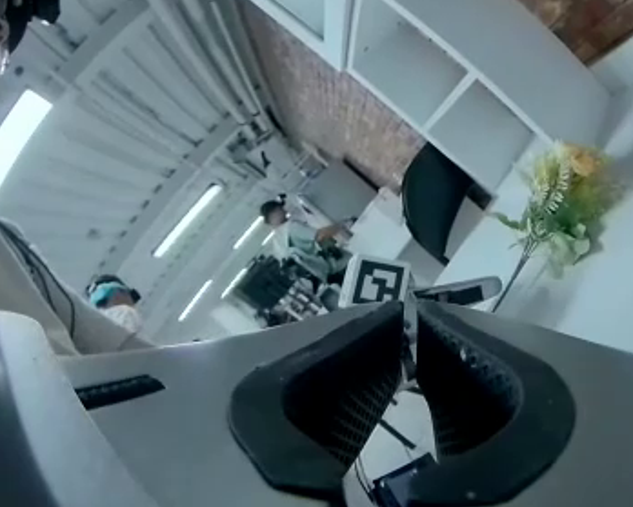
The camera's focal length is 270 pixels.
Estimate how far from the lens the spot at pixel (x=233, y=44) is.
I'd say 160.5 cm.

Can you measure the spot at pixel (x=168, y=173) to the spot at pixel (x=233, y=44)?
I get 172.8 cm.

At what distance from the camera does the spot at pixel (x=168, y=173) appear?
I'd estimate 291.1 cm.

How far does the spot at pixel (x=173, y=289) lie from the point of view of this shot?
Approximately 401.4 cm.

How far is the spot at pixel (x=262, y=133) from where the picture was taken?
Close to 299.5 cm.

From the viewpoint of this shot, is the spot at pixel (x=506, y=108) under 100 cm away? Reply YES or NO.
YES

